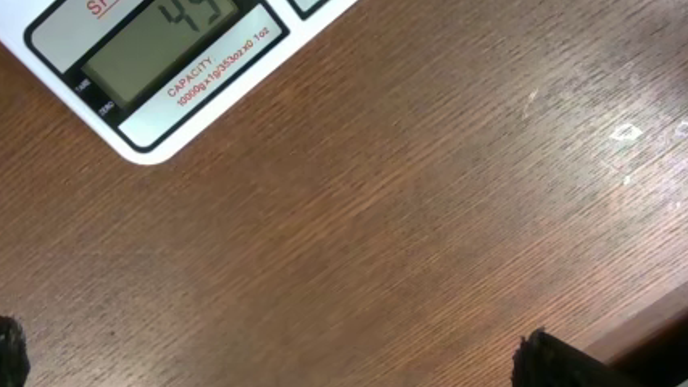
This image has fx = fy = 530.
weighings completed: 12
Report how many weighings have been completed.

12 weighings

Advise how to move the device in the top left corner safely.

Keep it level and lift by its base

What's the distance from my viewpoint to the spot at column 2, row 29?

15.0 centimeters

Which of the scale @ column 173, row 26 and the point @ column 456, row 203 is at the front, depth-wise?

The scale

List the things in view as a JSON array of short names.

["digital scale", "wooden surface", "black gripper fingers"]

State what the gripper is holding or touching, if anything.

Nothing

